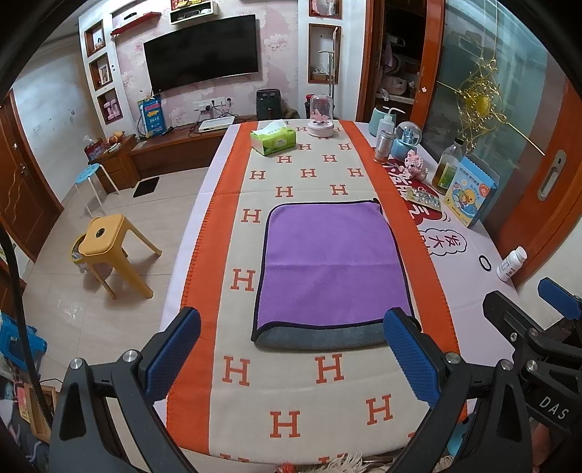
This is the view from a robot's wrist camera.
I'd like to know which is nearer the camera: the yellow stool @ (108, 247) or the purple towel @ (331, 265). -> Checking the yellow stool @ (108, 247) against the purple towel @ (331, 265), the one with less depth is the purple towel.
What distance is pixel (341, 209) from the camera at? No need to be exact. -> From the viewpoint of this photo, pixel (341, 209) is 0.53 meters away.
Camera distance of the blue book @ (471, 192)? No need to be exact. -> The range from the camera to the blue book @ (471, 192) is 0.46 meters.
